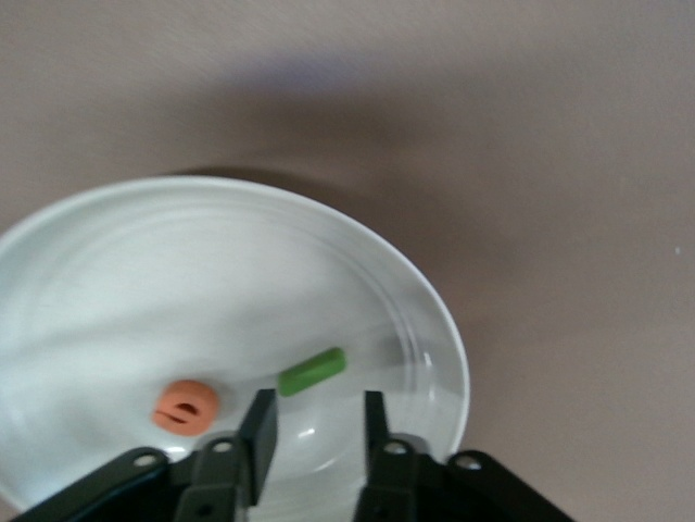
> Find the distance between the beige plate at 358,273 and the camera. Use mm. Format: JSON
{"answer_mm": 163}
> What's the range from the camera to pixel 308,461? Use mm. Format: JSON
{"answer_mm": 208}
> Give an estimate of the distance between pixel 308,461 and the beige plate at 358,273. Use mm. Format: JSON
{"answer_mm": 108}
